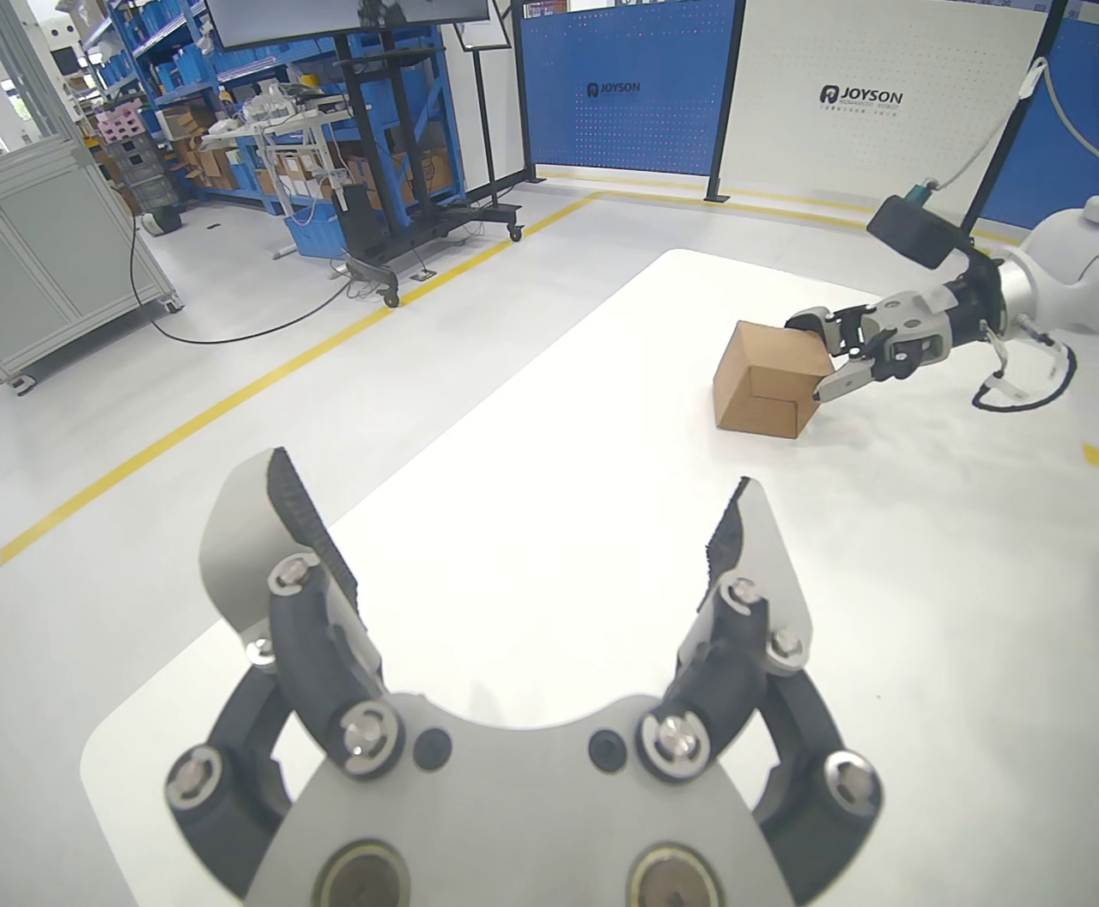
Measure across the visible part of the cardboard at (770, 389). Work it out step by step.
Physical size ≈ 10.7 cm
Edges: (763, 434), (781, 328)
Size in the image = sqrt((781 - 763)^2 + (434 - 328)^2) = 108 px
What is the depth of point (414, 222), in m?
2.33
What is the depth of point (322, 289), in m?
2.27
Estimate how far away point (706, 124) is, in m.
2.44
